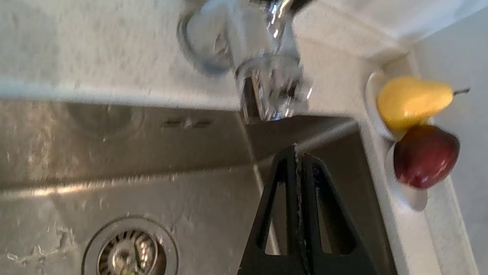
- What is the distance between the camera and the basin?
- Approx. 12.8 inches.
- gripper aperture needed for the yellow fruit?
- Approx. 3.5 inches.
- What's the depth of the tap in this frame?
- Approx. 8.3 inches.
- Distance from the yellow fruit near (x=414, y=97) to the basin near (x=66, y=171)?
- Approx. 16.7 inches.
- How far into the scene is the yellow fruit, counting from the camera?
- Approx. 16.6 inches.
